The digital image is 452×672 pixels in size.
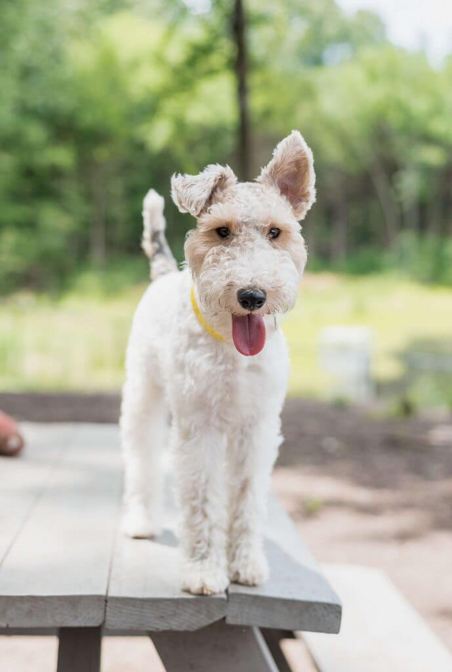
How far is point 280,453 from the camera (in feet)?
20.3

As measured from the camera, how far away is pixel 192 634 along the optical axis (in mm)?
2178

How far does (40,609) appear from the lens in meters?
1.96

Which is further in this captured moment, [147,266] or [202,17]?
[147,266]

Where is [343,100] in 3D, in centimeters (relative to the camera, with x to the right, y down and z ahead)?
(447, -895, 2595)

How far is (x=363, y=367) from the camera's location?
31.4 feet

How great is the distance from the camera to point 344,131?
2733 centimetres

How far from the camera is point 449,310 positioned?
2036 cm

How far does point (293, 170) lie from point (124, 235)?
24.5 m

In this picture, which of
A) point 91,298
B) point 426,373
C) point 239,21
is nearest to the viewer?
point 239,21

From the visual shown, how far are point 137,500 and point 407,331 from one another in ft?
52.3

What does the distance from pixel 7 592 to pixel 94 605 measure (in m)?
0.25

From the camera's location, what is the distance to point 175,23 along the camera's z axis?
9.05 m

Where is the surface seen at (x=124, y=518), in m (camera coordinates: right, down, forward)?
(-0.38, 0.69, 2.57)

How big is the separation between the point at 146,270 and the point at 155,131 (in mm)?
4670

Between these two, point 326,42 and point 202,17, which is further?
point 326,42

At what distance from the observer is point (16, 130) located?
21.8 metres

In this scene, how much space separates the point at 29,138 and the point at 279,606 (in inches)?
870

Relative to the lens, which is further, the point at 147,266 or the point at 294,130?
the point at 147,266

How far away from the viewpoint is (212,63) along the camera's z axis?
9.08 m

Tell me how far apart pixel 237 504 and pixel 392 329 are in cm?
1601

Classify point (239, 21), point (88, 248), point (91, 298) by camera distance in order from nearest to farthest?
point (239, 21)
point (91, 298)
point (88, 248)

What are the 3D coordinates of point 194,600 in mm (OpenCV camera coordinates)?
(-93, 780, 2010)
